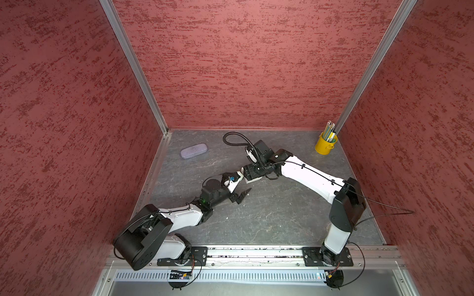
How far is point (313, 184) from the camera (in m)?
0.524
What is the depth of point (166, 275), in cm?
71.8
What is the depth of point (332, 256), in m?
0.655
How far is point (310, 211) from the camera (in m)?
0.886
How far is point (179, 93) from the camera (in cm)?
104.4
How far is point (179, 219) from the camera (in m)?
0.527
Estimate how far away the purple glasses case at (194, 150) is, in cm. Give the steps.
Real size ~ 17.1 cm
Opposite edges: (180, 154), (207, 146)
Size in pixels = sqrt((207 - 180)**2 + (154 - 146)**2) = 28 px
Focal length ~ 180 px
Depth = focal length * real size / size in pixels = 180 * 17.1 / 28 = 109.9 cm
